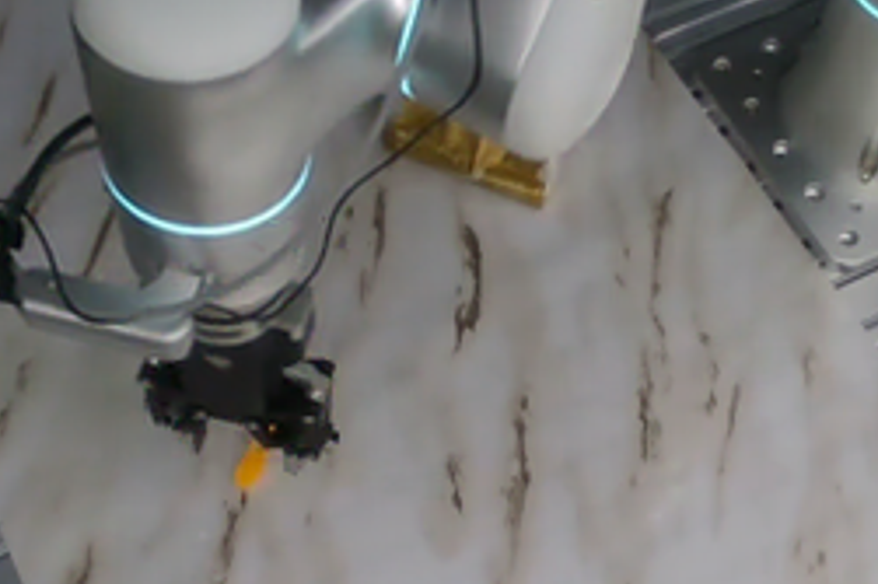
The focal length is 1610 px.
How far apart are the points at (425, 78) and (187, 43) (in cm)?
13.6
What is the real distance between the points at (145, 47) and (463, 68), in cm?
15.1
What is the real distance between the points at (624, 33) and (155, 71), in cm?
21.5
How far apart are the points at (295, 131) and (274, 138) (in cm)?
1.8
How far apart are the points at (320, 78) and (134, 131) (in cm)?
8.6
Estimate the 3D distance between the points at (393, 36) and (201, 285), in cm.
16.3
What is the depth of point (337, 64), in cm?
72.6
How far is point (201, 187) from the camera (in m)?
0.731
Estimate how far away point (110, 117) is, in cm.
70.4
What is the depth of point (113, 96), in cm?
68.7
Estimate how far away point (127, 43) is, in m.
0.650
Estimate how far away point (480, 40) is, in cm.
72.4
